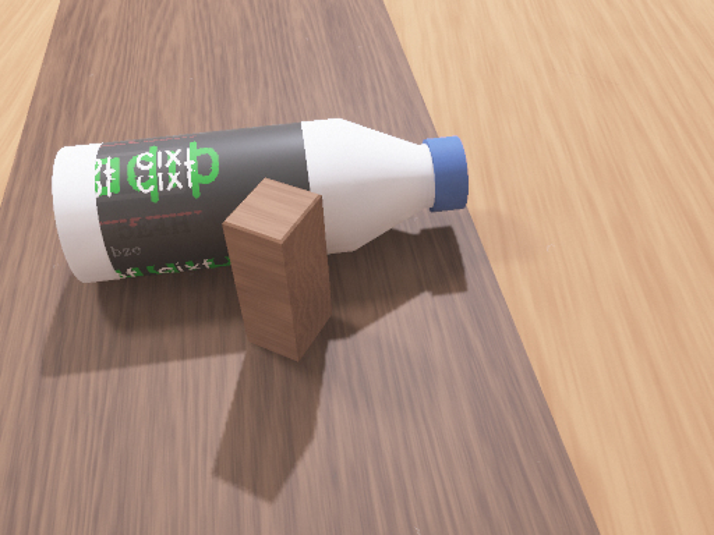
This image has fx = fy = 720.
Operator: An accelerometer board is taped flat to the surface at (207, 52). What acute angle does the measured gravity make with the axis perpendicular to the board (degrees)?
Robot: 0 degrees
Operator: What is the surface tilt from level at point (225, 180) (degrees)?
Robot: 36 degrees
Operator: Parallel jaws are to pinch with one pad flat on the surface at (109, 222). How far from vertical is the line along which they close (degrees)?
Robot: 59 degrees
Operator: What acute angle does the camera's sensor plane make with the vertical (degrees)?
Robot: 46 degrees
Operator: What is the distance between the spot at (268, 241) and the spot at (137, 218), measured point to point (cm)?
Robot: 6.5 centimeters
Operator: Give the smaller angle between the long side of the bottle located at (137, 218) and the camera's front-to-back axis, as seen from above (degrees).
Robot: 84 degrees
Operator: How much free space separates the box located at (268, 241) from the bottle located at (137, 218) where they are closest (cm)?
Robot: 0.5 centimeters
